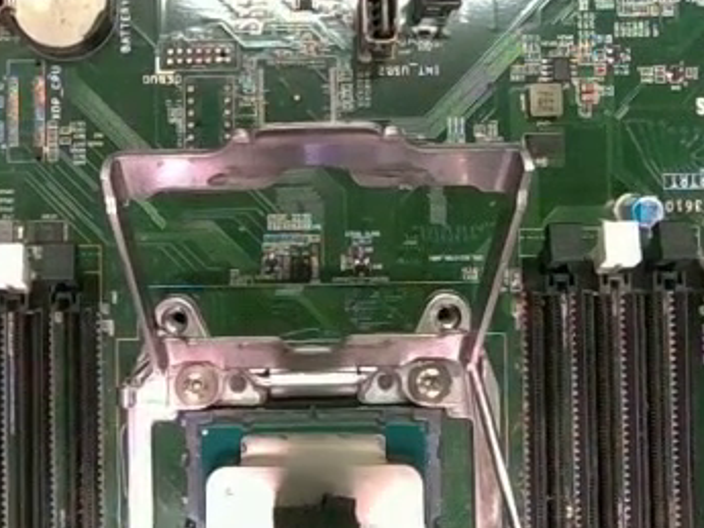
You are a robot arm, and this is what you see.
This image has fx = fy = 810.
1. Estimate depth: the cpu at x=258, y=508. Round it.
16 centimeters
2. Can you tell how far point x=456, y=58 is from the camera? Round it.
17 centimeters
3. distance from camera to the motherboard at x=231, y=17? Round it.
17 centimeters
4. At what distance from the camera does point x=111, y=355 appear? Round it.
16 centimeters
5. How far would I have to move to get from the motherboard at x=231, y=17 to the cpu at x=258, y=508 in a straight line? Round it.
10 centimeters
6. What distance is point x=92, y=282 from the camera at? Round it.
16 centimeters
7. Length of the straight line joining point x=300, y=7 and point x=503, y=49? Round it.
4 centimeters
